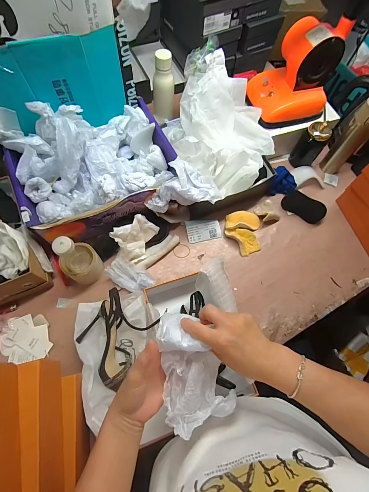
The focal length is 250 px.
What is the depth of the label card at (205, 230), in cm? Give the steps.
Edges: (186, 233), (220, 226)
Actual size ≈ 10.1 cm
Apparent size = √((220 − 186)² + (233 − 226)²) = 35 px
Distance from the camera = focal length × actual size / apparent size = 250 × 10.1 / 35 = 72.1 cm
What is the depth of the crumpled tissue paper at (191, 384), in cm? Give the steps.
Edges: (166, 313), (219, 417)
Actual size ≈ 17.0 cm
Apparent size = √((219 − 166)² + (417 − 313)²) = 117 px
Distance from the camera = focal length × actual size / apparent size = 250 × 17.0 / 117 = 36.3 cm
